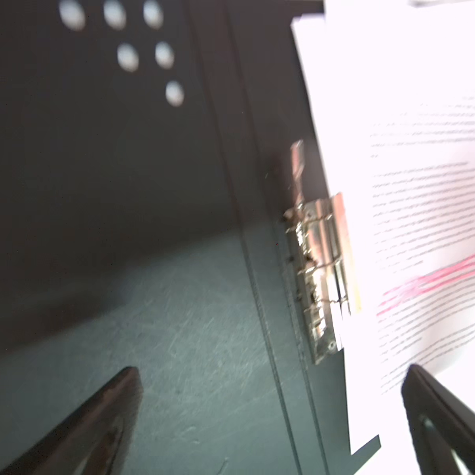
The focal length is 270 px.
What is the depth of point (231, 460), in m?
0.156
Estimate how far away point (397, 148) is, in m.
0.197
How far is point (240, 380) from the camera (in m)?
0.154
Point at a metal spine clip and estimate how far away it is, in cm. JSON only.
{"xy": [322, 281], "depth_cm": 16.1}
